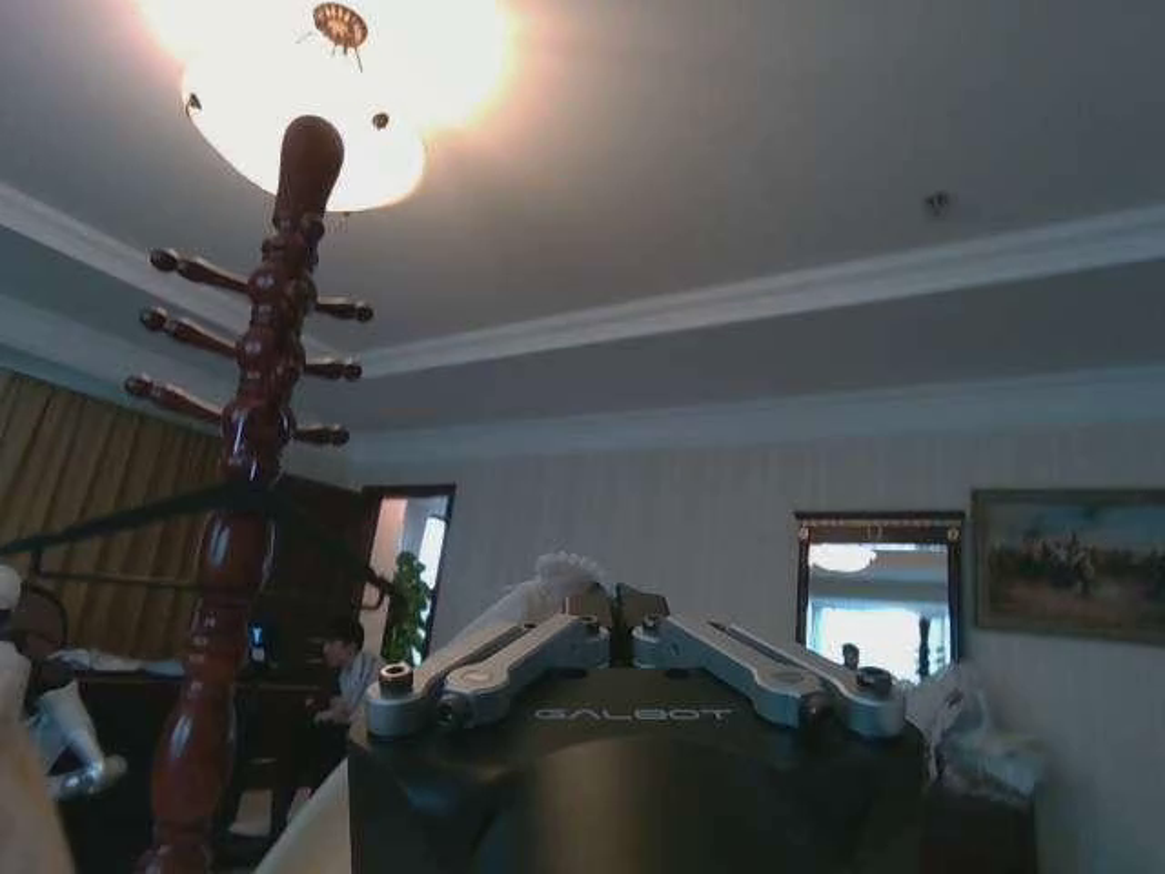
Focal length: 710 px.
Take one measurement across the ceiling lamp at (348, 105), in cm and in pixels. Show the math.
Real size ~ 81.6 cm
Opposite edges: (184, 105), (485, 105)
Size in pixels = 485 - 184 = 301 px
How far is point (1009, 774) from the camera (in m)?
2.358
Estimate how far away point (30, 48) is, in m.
2.108
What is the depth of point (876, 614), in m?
3.149
